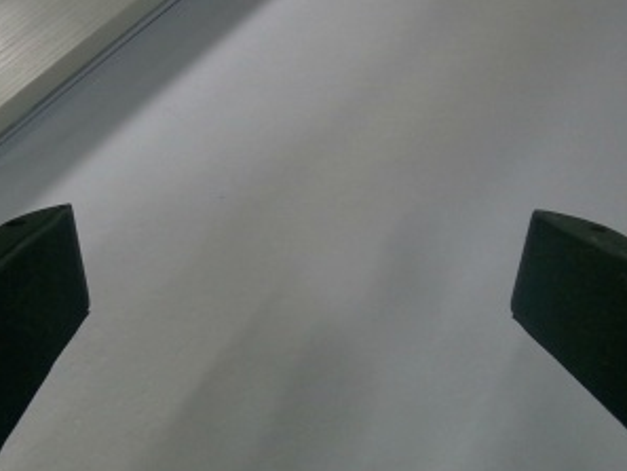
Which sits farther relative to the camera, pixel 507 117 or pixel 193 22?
pixel 193 22

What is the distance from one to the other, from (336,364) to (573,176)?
0.106 metres

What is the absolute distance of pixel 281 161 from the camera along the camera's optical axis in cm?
17.5

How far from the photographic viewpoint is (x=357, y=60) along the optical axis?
7.93 inches

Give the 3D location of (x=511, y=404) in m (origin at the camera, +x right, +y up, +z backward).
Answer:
(0.054, -0.046, -0.131)

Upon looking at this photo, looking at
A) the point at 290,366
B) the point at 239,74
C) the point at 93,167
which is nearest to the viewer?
the point at 290,366

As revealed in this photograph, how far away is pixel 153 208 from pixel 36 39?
11.0 cm

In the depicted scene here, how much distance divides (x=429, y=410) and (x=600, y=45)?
167 mm

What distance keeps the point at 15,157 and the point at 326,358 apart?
154 mm

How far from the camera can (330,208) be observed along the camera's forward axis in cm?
16.4

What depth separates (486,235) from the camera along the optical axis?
6.17 inches

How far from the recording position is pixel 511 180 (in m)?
0.167

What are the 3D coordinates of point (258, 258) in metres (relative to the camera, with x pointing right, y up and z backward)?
(-0.019, -0.008, -0.155)

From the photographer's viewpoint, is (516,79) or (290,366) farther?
(516,79)

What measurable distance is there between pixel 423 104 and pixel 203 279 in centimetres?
11.0

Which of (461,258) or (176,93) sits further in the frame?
(176,93)

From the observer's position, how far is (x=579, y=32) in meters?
0.203

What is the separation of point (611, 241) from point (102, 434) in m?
0.133

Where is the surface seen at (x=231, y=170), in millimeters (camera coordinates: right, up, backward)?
(-32, 25, -175)

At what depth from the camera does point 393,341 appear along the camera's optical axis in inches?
5.52

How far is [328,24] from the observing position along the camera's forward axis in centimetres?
21.4

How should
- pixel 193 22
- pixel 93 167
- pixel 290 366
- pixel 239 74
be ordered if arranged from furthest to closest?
pixel 193 22, pixel 239 74, pixel 93 167, pixel 290 366

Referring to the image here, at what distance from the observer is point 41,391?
135mm
